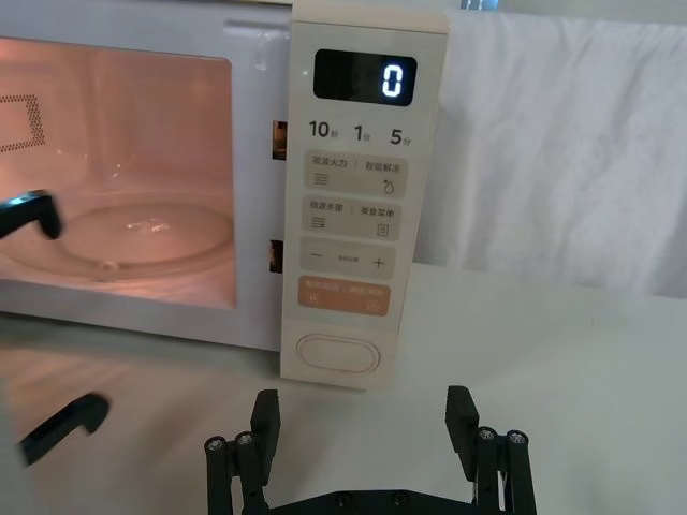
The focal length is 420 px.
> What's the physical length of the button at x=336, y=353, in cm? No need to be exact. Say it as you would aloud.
six centimetres
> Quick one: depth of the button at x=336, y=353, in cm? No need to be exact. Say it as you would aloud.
twenty-nine centimetres
